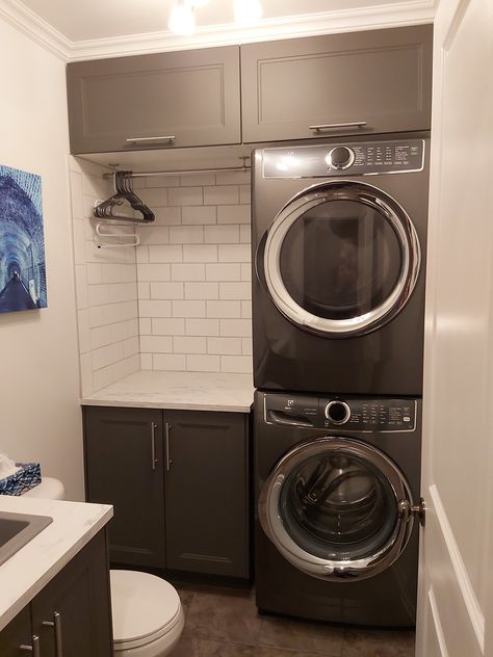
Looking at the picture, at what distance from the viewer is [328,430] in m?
2.00

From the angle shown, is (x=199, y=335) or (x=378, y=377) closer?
(x=378, y=377)

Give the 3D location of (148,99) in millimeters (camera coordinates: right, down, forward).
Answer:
(-426, -994, 2219)

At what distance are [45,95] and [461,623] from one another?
2281mm

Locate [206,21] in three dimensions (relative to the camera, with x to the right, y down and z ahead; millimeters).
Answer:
(-162, -1246, 2076)

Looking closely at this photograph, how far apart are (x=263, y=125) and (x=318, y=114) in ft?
0.75

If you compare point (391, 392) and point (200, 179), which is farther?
point (200, 179)

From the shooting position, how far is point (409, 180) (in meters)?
1.86

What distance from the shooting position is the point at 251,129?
2135 millimetres

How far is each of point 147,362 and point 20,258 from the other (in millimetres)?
1198

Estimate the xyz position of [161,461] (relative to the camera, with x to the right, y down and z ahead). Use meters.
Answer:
(-0.39, 0.61, 2.36)

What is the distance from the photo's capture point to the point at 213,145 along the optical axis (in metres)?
2.18

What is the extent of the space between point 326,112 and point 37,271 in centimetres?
132

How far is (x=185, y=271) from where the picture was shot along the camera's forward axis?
113 inches

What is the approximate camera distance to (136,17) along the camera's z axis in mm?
2016

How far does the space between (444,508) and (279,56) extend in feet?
5.97

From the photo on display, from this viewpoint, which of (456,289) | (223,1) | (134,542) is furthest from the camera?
(134,542)

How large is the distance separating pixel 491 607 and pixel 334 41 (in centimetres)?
202

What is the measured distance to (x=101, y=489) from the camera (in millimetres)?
2449

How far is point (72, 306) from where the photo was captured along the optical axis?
2342 millimetres

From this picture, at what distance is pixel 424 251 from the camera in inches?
73.8

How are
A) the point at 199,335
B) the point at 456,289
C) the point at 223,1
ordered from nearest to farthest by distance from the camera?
1. the point at 456,289
2. the point at 223,1
3. the point at 199,335

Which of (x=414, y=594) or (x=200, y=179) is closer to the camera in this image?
(x=414, y=594)
